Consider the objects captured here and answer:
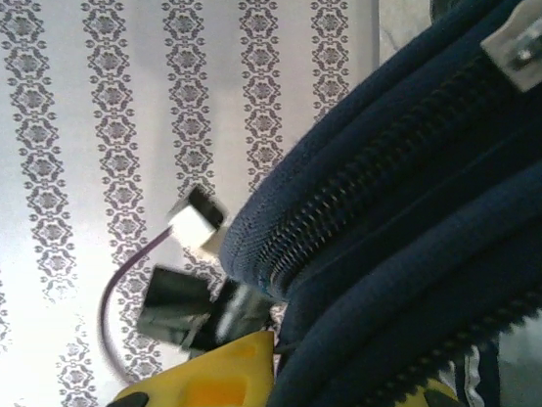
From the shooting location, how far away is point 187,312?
36.5cm

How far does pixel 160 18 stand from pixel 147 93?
0.132m

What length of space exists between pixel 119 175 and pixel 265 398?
2.300ft

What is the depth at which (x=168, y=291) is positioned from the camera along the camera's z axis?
36.4 cm

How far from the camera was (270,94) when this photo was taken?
2.358 feet

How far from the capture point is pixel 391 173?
67mm

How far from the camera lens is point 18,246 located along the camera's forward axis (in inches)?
27.27

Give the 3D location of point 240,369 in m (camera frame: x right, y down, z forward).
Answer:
(-0.006, 0.031, 0.071)

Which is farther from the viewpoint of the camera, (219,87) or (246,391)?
(219,87)

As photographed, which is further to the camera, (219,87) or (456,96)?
(219,87)

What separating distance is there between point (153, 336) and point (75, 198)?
0.419m

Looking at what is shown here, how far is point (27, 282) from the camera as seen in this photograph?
70.6cm

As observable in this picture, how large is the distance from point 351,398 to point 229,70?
706 millimetres

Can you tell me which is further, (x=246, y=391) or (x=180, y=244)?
(x=180, y=244)

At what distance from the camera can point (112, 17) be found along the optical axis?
658 mm

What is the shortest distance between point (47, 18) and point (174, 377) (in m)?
0.756

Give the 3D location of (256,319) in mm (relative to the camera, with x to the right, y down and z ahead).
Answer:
(-13, 111, 367)

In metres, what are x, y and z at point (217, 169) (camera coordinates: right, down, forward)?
(-0.100, -0.064, 0.729)

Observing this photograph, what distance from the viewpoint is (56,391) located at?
75.1cm

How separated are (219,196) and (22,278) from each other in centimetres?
39.1

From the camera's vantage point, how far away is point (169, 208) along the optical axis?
2.383 feet
